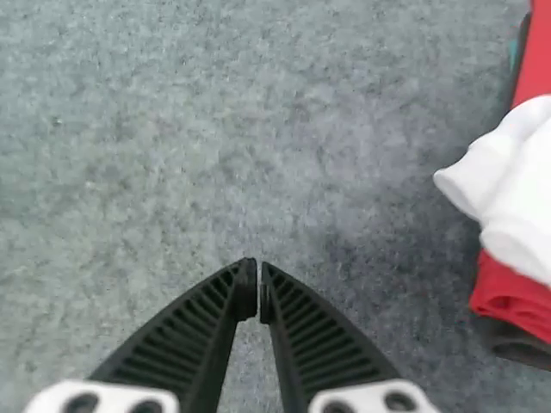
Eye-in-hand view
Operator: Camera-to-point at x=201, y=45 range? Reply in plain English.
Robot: It's 23.6 centimetres away.
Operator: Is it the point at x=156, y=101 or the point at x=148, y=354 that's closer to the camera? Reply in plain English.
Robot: That's the point at x=148, y=354.
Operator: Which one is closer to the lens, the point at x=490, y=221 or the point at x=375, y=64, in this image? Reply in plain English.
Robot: The point at x=490, y=221 is closer to the camera.
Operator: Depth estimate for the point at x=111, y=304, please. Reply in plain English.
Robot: 18.6 centimetres or so.
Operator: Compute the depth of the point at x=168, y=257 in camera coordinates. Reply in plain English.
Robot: 19.3 centimetres, roughly.
